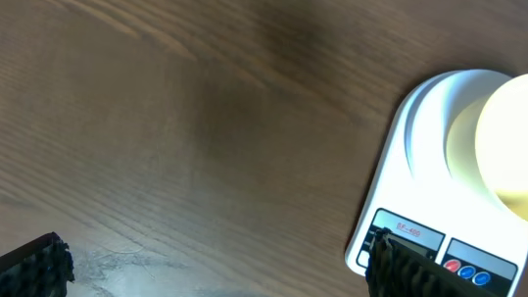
approach-axis distance from the fingertips to the scale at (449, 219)	15.6 centimetres
lateral gap from the fingertips to the scale	Right by 20.5 centimetres
